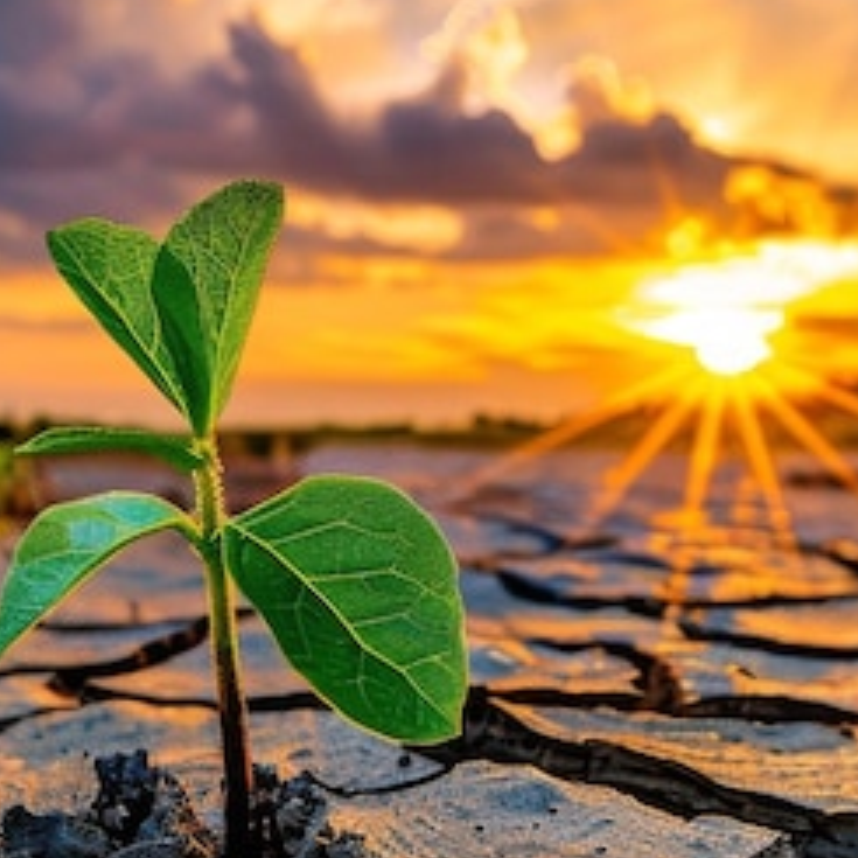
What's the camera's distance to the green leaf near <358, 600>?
21.2 cm.
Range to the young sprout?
21.6 cm.
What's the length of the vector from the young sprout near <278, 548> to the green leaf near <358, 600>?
1.6 cm.
